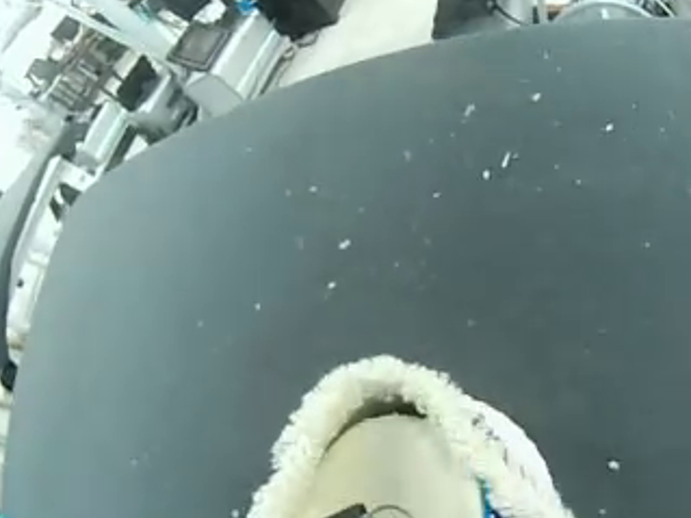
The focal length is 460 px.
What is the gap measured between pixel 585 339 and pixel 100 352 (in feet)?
0.921

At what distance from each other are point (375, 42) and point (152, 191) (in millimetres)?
1526

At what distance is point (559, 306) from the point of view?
0.134 meters

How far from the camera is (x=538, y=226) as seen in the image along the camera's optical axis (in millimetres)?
150

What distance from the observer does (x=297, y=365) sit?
177mm

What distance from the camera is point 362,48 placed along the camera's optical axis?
1.634m

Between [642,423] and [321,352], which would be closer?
[642,423]

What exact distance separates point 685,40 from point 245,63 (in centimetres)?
196.7

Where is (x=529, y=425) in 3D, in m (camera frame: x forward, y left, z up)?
(0.123, -0.055, -0.049)

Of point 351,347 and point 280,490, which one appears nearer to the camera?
point 280,490

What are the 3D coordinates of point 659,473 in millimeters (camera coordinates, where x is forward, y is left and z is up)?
(96, -88, -58)

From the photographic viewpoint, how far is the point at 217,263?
23.4 centimetres

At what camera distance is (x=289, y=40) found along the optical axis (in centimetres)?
198.9

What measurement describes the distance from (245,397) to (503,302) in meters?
0.112

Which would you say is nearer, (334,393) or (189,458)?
(334,393)

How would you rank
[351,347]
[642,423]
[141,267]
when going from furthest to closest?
[141,267]
[351,347]
[642,423]

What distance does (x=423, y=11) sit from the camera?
5.180 feet

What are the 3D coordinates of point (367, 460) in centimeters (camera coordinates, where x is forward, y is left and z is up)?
(10.9, -0.5, -5.1)

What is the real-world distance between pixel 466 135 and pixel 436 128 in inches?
0.63

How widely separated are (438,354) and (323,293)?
5.7 cm

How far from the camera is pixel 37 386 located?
1.052 feet

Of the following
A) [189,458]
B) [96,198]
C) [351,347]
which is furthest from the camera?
[96,198]

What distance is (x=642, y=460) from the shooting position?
100 mm
